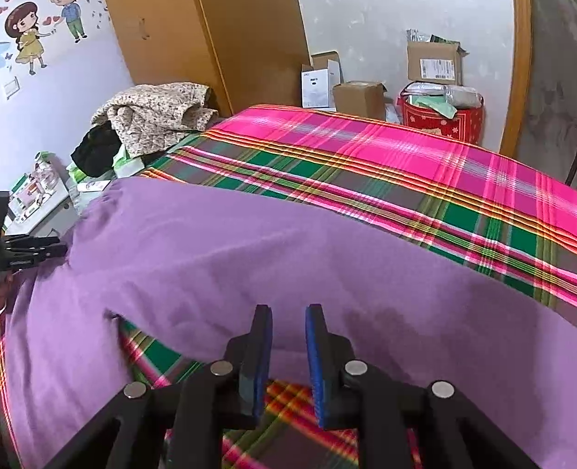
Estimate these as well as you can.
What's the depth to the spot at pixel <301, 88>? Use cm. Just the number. 126.1
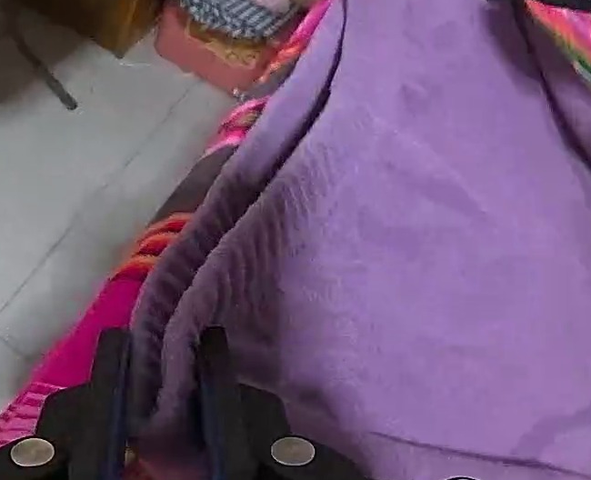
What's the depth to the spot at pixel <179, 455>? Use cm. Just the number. 11.0
